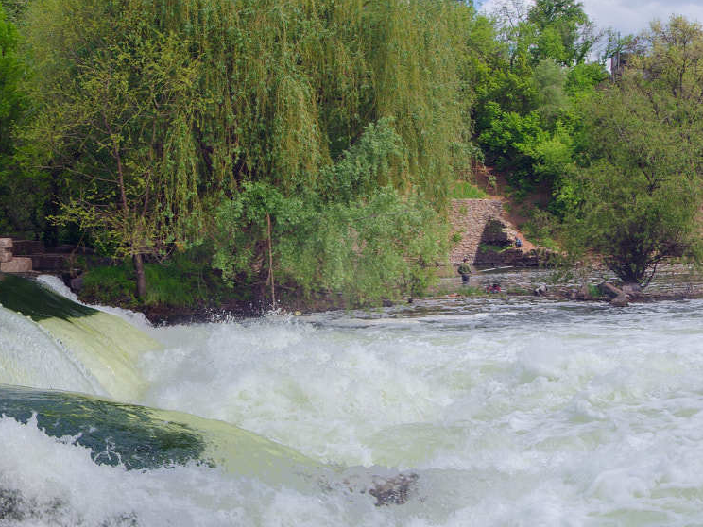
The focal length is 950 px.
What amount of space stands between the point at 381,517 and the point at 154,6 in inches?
451

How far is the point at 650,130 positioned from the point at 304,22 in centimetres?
823

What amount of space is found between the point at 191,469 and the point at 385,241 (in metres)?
9.54

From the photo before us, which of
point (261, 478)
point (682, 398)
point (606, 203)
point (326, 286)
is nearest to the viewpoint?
point (261, 478)

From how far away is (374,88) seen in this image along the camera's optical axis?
15.8m

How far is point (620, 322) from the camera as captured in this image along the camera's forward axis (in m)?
15.4

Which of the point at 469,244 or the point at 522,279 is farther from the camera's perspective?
the point at 469,244

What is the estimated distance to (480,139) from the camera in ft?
147

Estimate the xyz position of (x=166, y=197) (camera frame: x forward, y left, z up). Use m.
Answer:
(15.23, 3.00, 1.07)

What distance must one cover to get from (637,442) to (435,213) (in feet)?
30.2

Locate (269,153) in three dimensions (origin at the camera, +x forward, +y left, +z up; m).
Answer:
(15.02, 1.31, 1.76)

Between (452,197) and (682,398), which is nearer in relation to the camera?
(682,398)

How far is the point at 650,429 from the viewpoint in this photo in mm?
8229

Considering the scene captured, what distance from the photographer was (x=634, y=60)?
150 feet

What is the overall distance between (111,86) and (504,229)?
18.5 m

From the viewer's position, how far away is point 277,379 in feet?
31.9

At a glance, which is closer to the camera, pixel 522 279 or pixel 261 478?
pixel 261 478

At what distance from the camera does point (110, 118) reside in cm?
1533

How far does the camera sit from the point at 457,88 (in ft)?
56.8

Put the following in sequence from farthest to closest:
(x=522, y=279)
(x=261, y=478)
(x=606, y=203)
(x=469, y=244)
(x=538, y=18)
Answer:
(x=538, y=18), (x=469, y=244), (x=522, y=279), (x=606, y=203), (x=261, y=478)

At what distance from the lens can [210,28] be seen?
48.6 ft

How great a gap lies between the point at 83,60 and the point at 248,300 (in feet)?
16.1

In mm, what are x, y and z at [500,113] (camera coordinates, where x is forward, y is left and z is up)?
(45223, -7053, 7166)
